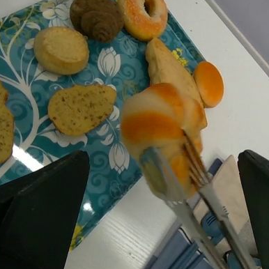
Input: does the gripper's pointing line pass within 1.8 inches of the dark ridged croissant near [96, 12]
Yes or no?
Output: No
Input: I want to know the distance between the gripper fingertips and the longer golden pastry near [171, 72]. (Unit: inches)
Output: 10.4
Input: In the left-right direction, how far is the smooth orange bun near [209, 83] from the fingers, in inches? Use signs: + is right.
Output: 2.5
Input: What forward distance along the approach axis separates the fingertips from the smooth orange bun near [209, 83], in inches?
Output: 9.7
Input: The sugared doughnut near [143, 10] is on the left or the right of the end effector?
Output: left
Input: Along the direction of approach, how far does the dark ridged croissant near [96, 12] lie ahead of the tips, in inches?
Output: 9.7
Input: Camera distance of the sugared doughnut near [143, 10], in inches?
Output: 16.3
